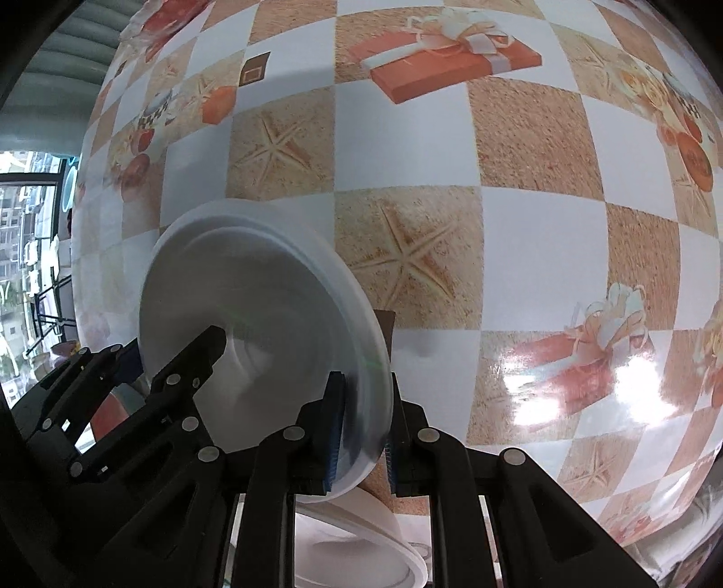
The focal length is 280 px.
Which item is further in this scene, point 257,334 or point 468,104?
point 257,334

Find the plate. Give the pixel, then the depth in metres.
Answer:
(253, 316), 0.131 metres

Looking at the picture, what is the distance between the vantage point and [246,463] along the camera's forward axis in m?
0.065

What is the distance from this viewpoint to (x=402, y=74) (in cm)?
9.7

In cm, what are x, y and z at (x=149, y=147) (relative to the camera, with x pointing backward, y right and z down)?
(-14.0, -16.6, -12.4)

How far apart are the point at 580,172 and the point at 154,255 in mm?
188

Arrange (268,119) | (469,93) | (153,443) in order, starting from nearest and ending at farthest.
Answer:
(153,443) → (469,93) → (268,119)

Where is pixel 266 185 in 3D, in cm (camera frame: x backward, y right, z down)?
(-12.2, -4.8, -6.1)

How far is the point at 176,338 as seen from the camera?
0.120 metres

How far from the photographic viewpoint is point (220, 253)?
102 mm

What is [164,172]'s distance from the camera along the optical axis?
13.8cm

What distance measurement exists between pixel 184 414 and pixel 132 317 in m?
0.142

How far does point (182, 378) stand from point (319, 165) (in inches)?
4.42

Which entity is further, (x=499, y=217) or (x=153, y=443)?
(x=499, y=217)

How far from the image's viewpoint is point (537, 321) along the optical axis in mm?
103

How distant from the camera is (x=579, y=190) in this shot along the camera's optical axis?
0.288 feet

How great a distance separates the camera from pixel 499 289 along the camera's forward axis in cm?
10.5

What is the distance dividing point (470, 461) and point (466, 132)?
0.123 metres
